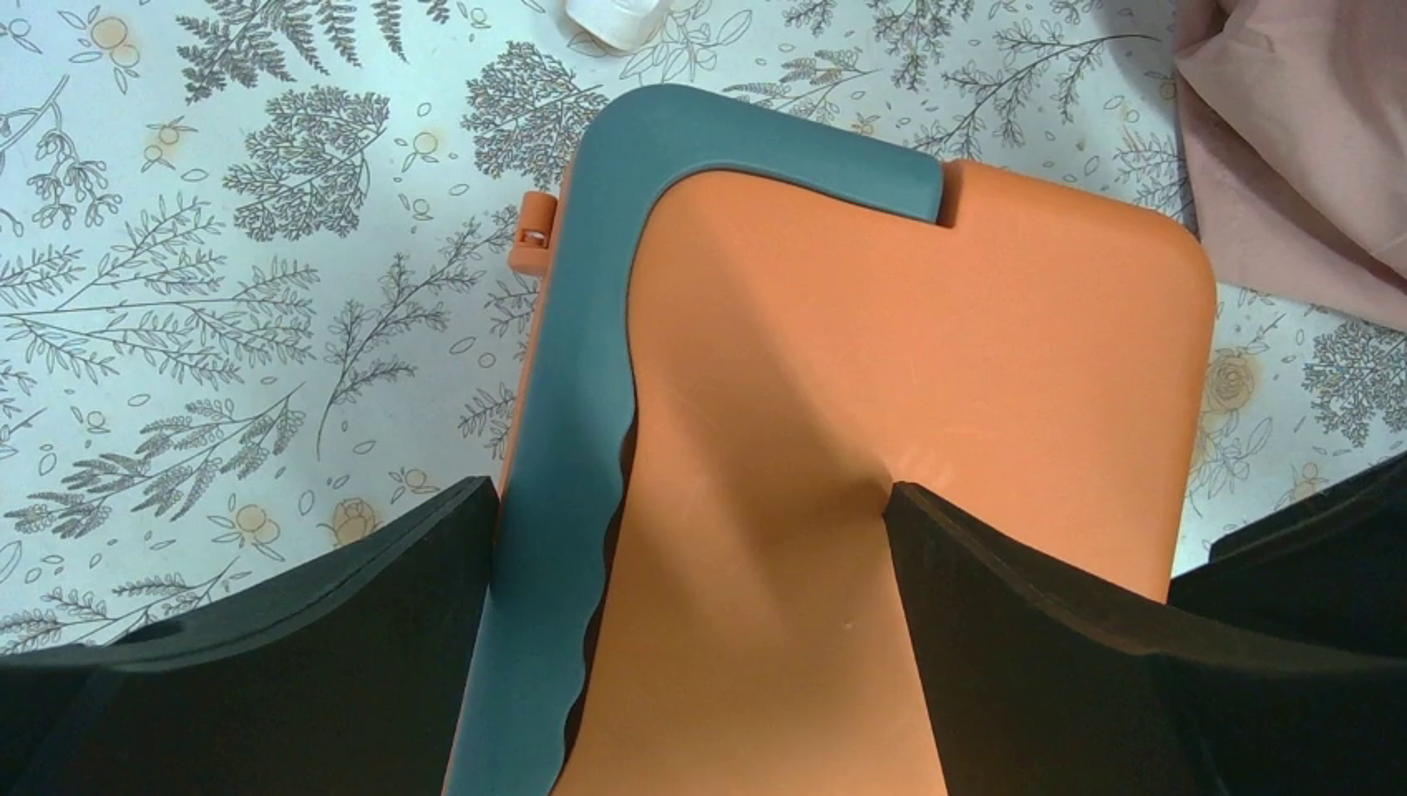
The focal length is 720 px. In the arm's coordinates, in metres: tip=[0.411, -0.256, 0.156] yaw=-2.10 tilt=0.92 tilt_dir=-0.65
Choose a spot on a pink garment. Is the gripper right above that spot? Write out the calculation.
Pink garment: pixel (1291, 65)
Going straight down, the gripper lands at: (696, 495)
Error right in the image: about 0.248 m
Error up in the image: about 0.157 m
Image right, in the arm's axes = (cos(yaw), sin(yaw)) = (cos(-2.10), sin(-2.10)) = (-0.505, -0.863)
Image up, in the arm's axes = (-sin(yaw), cos(yaw)) = (0.863, -0.505)
Move = error right * image right + error up * image up = 0.248 * (-0.505, -0.863) + 0.157 * (0.863, -0.505) = (0.010, -0.293) m
Target = tip + move = (0.411, -0.256) + (0.010, -0.293) = (0.421, -0.549) m
Length of the move = sqrt(0.010^2 + (-0.293)^2) = 0.293 m
Lined up (within 0.02 m)? 0.293 >= 0.02, so no
